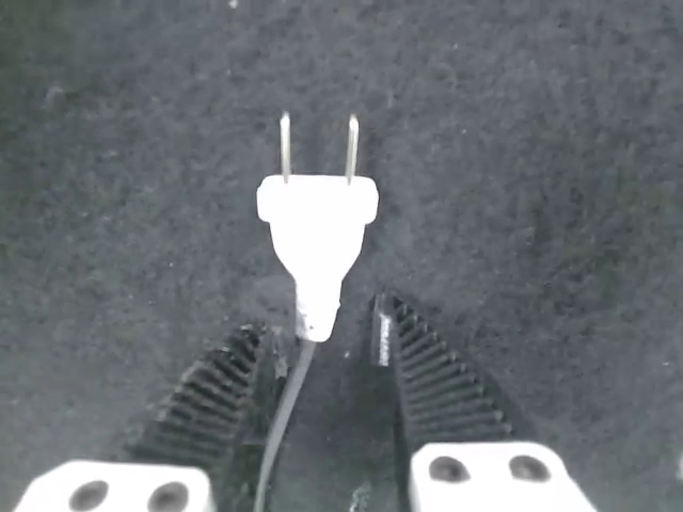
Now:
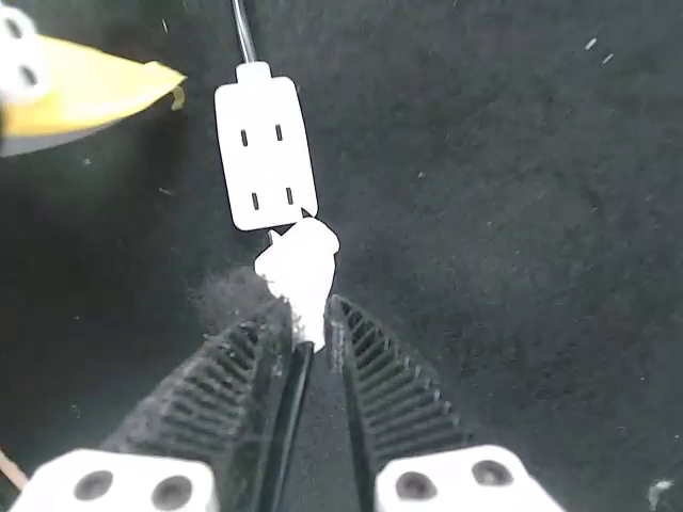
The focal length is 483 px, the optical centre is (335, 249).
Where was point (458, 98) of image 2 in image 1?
out of view
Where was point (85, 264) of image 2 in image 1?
out of view
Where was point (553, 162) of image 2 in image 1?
out of view
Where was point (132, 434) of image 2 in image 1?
on the gripper
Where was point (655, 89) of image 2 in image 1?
out of view
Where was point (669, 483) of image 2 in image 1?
out of view
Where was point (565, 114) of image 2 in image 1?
out of view
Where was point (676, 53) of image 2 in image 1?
out of view
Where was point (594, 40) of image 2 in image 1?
out of view
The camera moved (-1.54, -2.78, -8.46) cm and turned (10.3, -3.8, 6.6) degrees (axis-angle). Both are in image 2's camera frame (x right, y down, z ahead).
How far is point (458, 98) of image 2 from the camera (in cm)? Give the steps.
Same point in image 1: out of view, so can't triangulate
Depth ≈ 18.3 cm
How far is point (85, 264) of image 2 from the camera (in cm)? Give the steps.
Same point in image 1: out of view, so can't triangulate
Depth ≈ 18.6 cm
